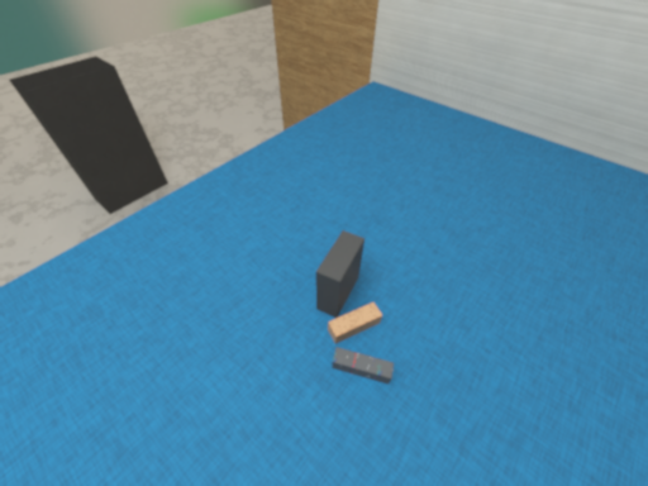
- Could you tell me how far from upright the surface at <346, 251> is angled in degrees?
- Roughly 90 deg
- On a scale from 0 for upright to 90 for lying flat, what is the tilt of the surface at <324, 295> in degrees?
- Roughly 0 deg
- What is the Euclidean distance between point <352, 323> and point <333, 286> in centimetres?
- Roughly 5.8 cm
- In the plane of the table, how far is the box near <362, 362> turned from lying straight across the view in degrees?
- Roughly 16 deg
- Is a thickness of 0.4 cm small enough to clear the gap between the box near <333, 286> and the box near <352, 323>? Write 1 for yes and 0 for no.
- 1
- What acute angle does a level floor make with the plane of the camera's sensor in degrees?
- Roughly 41 deg
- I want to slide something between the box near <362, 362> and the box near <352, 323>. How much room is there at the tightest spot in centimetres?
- Roughly 1.2 cm
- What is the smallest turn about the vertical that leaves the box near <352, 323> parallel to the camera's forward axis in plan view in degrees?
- Roughly 64 deg
